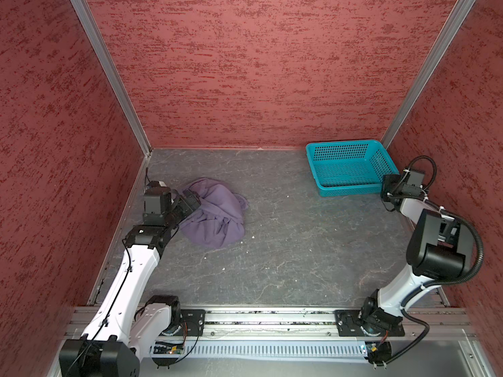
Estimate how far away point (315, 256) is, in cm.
89.9
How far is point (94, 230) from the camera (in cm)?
86.8
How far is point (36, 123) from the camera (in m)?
0.630
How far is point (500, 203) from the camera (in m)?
0.663
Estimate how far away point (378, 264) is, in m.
0.882
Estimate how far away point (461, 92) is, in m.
0.802
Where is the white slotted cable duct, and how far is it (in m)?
(356, 350), 0.715 m
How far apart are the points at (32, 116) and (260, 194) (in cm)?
77.8
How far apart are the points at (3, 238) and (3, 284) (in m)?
0.105
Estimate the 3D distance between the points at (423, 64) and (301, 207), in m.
0.719
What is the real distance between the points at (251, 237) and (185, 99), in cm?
63.7
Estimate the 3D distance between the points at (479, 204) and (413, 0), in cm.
66.3
